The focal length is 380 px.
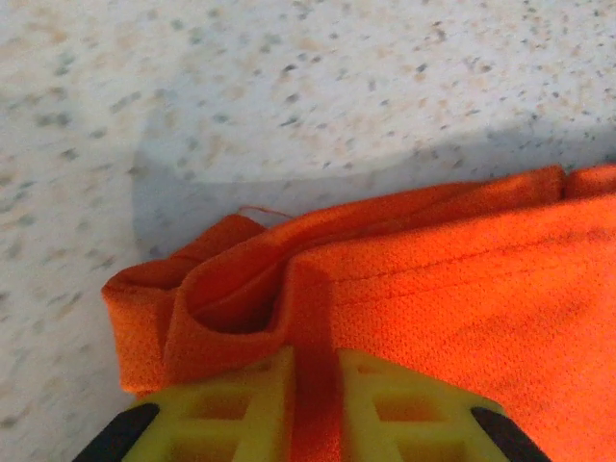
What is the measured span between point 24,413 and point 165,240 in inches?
1.83

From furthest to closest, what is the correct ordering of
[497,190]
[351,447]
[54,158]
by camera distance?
[497,190] > [54,158] > [351,447]

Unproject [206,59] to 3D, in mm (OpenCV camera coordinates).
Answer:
(-25, -42, 92)

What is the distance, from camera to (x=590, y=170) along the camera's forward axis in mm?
120

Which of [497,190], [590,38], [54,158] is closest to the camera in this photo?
[54,158]

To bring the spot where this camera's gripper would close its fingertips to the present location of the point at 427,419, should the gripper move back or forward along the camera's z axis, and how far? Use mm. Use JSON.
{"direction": "back", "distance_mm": 26}

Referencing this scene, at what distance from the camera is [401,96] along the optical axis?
10.9cm

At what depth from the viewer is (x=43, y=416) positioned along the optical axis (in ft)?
0.264

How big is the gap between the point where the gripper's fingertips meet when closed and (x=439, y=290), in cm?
3.9

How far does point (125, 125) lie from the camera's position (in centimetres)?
8.6

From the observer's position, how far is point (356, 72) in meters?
0.104

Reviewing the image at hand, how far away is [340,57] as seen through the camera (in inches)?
4.06

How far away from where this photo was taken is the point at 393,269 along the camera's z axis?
0.096 meters

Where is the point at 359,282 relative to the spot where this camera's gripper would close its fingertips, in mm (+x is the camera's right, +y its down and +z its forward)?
(12, -21, 1)

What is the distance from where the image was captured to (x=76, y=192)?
0.083 meters

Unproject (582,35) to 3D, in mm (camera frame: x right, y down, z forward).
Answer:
(97, -69, 131)

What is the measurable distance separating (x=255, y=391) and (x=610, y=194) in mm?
120

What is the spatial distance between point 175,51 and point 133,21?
11 millimetres

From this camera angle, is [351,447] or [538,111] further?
[538,111]

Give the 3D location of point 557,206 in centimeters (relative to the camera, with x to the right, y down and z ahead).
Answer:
(7.3, -0.7, 10.9)

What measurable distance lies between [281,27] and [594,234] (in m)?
0.110

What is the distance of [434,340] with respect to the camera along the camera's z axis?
10.0cm

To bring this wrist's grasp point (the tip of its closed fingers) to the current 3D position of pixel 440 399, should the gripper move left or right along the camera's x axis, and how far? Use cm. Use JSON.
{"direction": "right", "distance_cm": 2.2}

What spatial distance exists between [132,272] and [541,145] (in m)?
0.130

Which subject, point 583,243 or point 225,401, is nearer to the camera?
point 225,401

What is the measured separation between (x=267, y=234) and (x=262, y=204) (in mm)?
10
